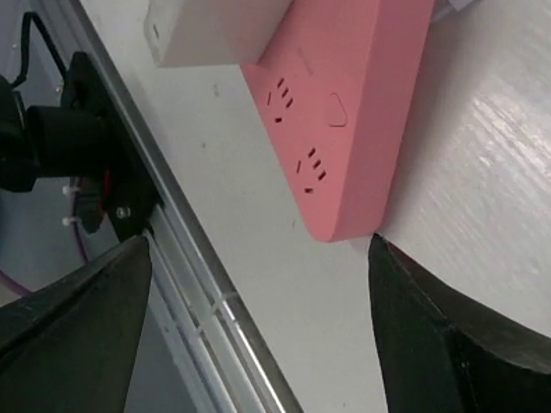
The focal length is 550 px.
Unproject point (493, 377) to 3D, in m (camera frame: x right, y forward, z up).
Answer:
(0.024, 0.062, -0.019)

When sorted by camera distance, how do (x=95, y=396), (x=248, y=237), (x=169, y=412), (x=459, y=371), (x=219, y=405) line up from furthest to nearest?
(x=169, y=412) → (x=219, y=405) → (x=248, y=237) → (x=95, y=396) → (x=459, y=371)

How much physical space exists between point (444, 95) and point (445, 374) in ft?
0.622

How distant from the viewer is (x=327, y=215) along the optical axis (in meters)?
0.260

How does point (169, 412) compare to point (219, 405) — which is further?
point (169, 412)

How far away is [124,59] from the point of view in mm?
479

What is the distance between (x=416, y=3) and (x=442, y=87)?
44 millimetres

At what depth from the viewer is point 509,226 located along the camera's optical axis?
0.226 metres

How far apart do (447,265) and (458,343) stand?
179mm

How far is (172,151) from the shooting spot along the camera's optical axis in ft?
1.400

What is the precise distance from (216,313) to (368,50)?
0.781 ft

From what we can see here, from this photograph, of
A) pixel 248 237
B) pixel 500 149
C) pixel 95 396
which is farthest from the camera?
pixel 248 237

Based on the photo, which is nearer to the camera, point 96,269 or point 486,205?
point 96,269

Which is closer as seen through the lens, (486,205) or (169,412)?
(486,205)

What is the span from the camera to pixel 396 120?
0.241m

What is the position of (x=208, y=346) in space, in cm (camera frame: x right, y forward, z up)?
(-4.9, 40.7, -10.3)

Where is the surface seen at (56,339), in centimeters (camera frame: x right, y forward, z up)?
(-3.5, 8.9, -2.1)

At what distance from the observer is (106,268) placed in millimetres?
116

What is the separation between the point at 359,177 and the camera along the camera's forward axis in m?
0.247

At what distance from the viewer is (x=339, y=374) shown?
0.307 metres

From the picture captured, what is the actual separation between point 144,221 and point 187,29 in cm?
24.4

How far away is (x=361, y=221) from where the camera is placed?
0.261 m

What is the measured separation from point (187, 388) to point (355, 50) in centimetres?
30.3
